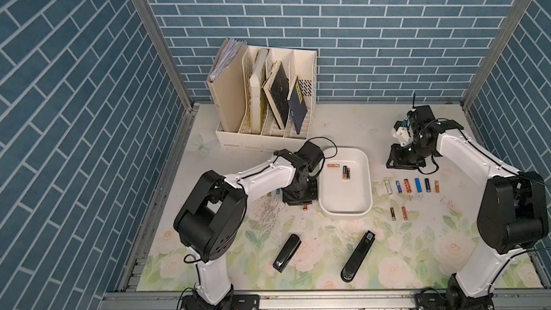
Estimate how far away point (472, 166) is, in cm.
56.9
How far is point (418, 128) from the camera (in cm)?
77.4
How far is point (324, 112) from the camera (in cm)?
119.9
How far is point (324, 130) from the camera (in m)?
1.15
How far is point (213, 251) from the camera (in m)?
0.48
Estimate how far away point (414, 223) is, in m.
0.91
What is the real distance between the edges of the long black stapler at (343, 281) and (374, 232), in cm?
15.5
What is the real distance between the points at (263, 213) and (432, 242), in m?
0.52
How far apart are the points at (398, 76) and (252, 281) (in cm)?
89.0
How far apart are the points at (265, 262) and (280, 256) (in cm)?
5.3
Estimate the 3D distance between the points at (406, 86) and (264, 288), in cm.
90.2
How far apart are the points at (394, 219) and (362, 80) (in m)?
0.55
